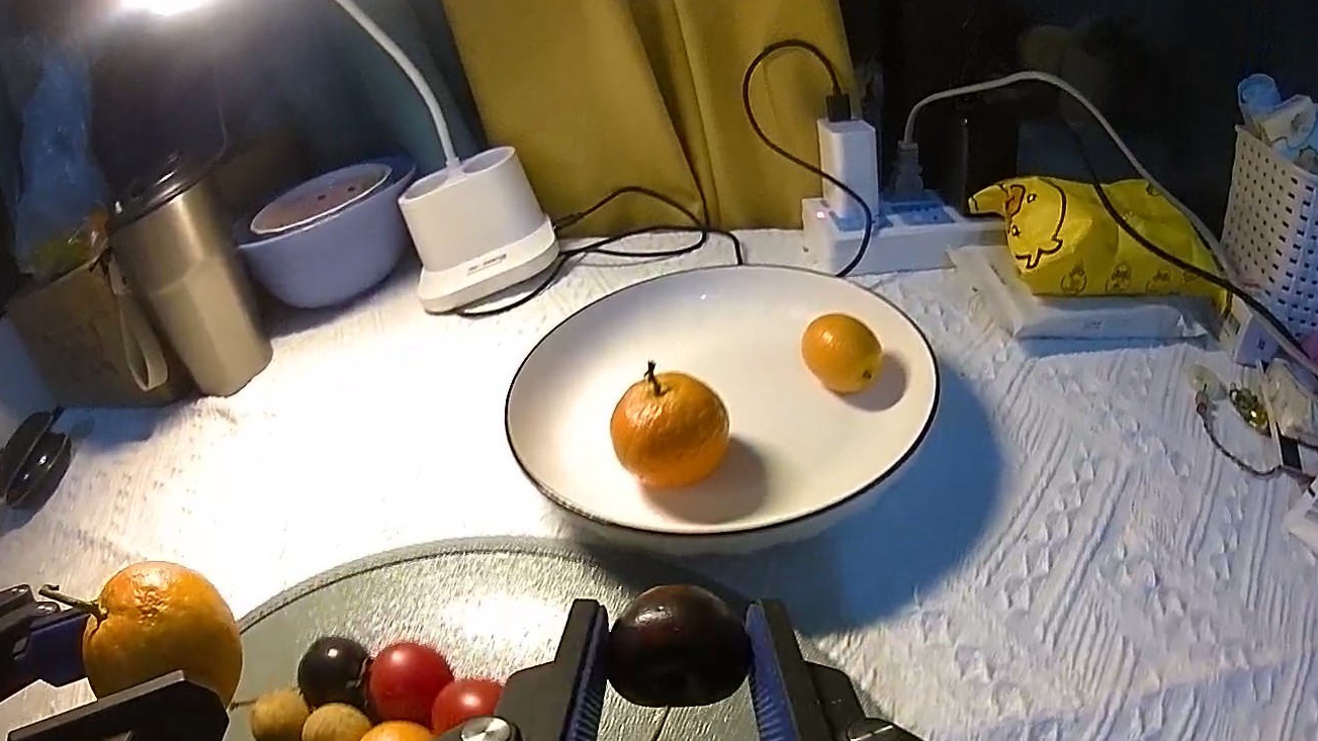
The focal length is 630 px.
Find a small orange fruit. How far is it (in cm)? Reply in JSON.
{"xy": [670, 424], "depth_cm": 21.7}
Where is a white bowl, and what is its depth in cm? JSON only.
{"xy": [810, 455], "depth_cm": 24.0}
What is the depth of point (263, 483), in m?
0.282
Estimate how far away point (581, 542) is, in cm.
23.0
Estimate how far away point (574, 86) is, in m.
0.357
